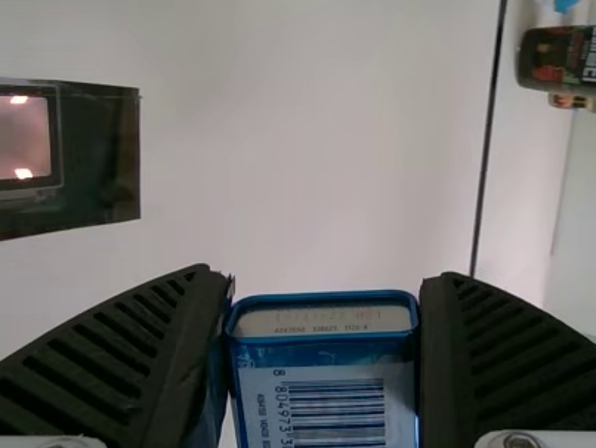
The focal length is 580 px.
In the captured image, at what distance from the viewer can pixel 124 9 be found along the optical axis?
250 millimetres

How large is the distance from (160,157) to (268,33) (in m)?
0.092

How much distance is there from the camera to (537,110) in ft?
2.099

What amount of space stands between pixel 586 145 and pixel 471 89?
1.124 ft

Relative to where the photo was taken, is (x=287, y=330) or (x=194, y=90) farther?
(x=194, y=90)

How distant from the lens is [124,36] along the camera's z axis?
0.252 metres

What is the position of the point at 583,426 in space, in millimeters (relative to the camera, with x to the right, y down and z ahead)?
(39, 28, 75)

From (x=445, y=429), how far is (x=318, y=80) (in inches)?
11.56

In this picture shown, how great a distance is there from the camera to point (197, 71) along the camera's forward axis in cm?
28.3

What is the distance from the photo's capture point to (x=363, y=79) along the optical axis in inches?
14.94

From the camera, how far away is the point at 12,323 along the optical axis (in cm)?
24.1

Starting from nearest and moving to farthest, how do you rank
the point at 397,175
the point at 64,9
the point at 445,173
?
the point at 64,9 → the point at 397,175 → the point at 445,173

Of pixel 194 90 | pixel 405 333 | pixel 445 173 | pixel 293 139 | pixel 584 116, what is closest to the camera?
pixel 405 333

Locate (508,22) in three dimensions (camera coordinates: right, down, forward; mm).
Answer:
(199, -191, 528)

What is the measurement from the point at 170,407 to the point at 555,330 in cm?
6.3

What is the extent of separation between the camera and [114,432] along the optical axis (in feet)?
0.263

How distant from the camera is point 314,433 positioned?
0.371 ft

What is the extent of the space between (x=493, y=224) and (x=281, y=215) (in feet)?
1.103

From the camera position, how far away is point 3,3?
0.709 ft

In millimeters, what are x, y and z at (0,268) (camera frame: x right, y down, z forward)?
(-113, 17, 234)

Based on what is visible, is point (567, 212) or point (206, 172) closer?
point (206, 172)

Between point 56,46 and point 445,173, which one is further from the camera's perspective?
point 445,173

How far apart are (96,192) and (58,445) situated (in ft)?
0.651
